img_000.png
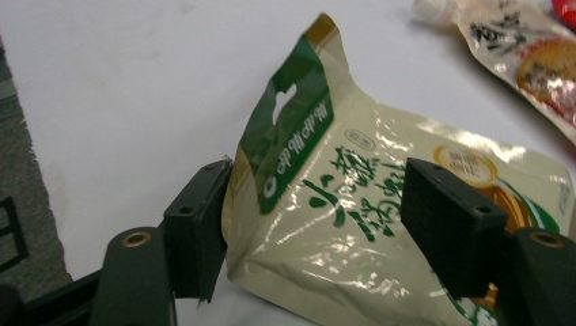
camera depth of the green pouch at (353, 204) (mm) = 141
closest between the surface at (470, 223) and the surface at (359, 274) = surface at (470, 223)
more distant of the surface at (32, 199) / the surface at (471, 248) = surface at (32, 199)
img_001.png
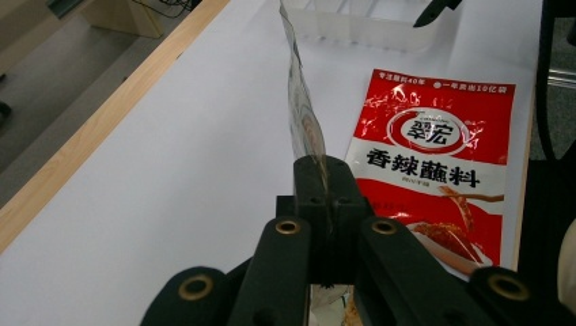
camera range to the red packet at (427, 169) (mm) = 307
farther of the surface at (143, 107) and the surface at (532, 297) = surface at (143, 107)
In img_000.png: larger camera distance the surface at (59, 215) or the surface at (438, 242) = surface at (59, 215)
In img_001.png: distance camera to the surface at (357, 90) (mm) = 388
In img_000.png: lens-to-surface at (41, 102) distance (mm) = 171
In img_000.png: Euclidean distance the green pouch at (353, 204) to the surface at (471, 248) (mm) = 74
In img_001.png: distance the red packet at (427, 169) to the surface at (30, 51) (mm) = 1487
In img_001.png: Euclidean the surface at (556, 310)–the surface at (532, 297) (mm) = 3
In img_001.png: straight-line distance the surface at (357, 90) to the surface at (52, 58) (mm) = 1965
